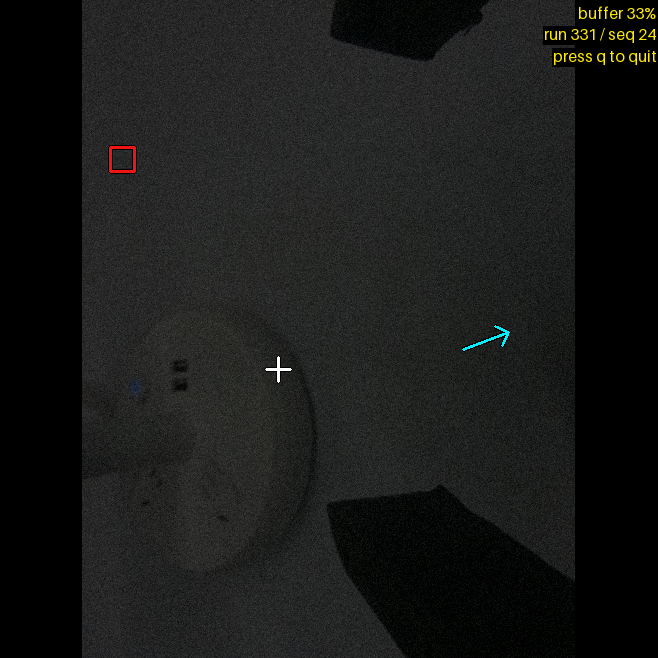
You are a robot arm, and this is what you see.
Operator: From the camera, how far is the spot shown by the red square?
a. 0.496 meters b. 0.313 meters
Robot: b
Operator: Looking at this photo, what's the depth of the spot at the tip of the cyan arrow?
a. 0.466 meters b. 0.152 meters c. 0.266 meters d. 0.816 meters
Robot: b
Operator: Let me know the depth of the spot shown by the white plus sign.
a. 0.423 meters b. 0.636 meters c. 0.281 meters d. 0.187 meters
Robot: d
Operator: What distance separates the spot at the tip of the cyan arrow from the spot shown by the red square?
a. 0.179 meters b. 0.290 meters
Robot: b
